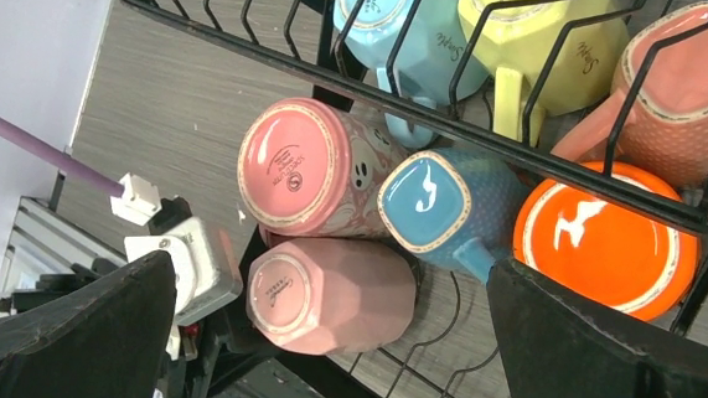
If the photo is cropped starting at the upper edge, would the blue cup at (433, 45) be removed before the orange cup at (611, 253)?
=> yes
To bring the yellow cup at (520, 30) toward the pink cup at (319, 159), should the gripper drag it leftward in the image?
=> yes
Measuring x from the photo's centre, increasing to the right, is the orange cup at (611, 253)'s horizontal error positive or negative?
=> positive
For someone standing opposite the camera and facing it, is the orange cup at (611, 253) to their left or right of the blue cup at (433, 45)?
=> left
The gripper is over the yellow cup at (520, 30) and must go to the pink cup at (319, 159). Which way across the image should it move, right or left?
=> left
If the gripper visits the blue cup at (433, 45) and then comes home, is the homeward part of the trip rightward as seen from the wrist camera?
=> no
